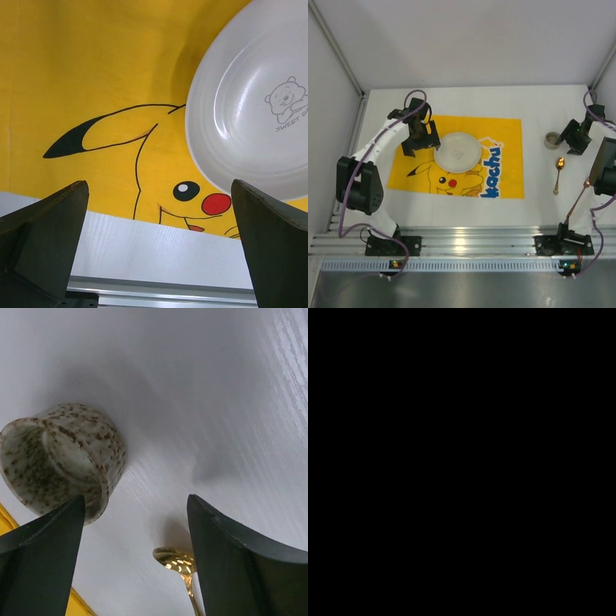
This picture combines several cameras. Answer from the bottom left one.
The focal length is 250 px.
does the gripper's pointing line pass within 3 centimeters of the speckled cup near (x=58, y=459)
no
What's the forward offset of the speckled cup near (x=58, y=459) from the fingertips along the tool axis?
approx. 3.6 centimeters
